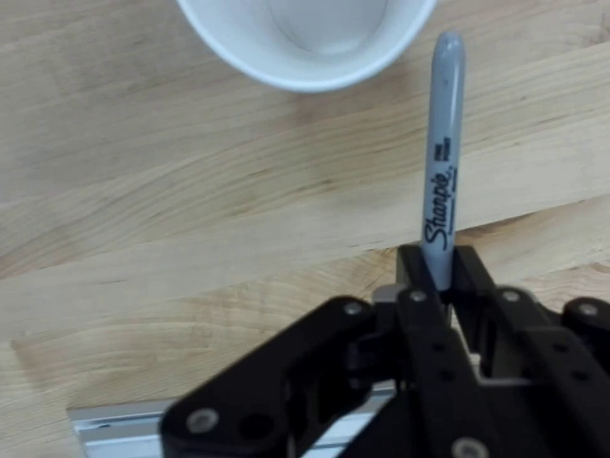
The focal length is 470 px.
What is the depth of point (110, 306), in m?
0.30
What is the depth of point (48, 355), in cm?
31.7
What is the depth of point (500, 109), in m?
0.26
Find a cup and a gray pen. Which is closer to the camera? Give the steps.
Cup: at (310, 45), depth: about 24.6 cm
Gray pen: at (437, 243), depth: about 15.9 cm
Depths: 15.9 < 24.6
Closer: gray pen
